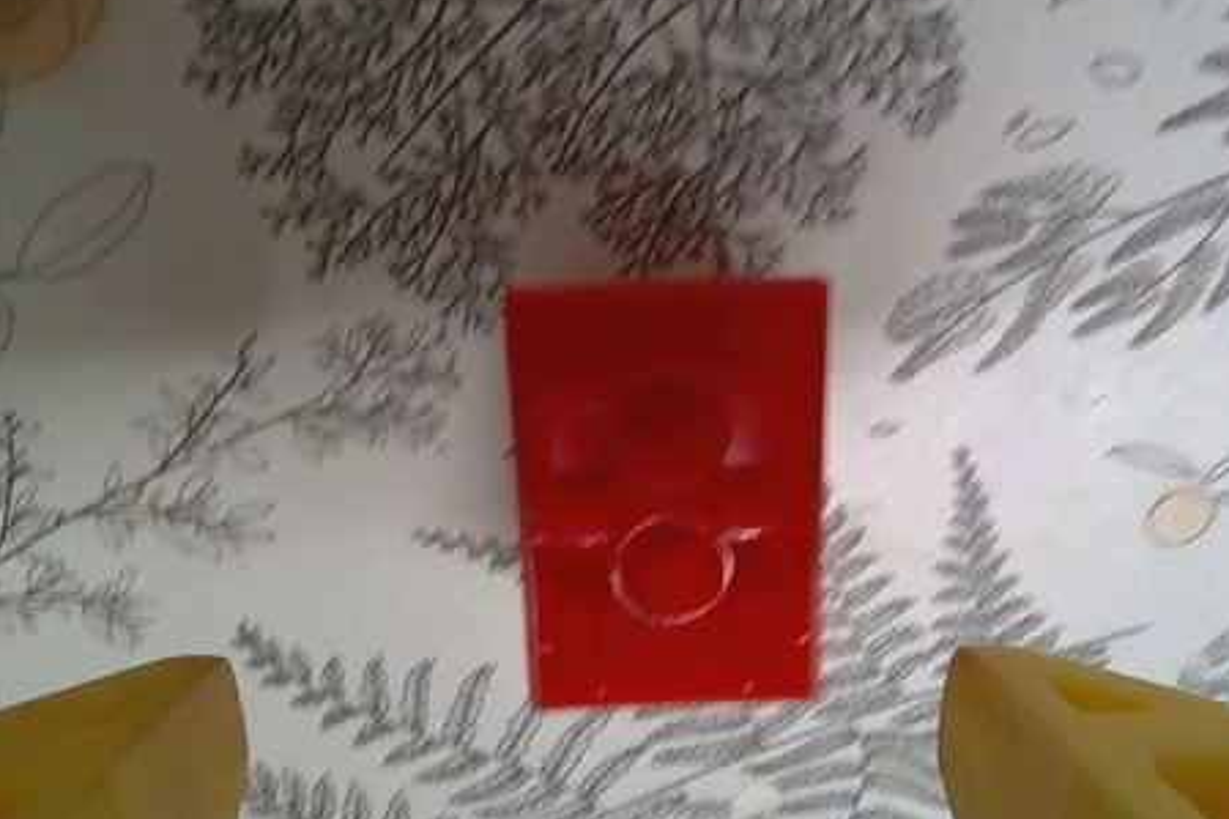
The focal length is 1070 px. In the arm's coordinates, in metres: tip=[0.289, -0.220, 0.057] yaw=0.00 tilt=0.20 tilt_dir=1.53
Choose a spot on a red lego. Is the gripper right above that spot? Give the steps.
Red lego: pixel (669, 488)
Spot straight below the gripper: (590, 591)
Offset right in the picture ~ 0.009 m
Offset up in the picture ~ 0.012 m
Picture right, in the arm's axes = (cos(yaw), sin(yaw)) = (cos(0.00), sin(0.00)) = (1.000, 0.000)
Picture up, in the arm's axes = (-sin(yaw), cos(yaw)) = (0.000, 1.000)
Move = offset right * picture right + offset up * picture up = 0.009 * (1.000, 0.000) + 0.012 * (0.000, 1.000) = (0.009, 0.012) m
Goal = tip + move = (0.289, -0.220) + (0.009, 0.012) = (0.298, -0.208) m
Length of the move = sqrt(0.009**2 + 0.012**2) = 0.015 m
Lined up (within 0.02 m)? 0.015 < 0.02, so yes
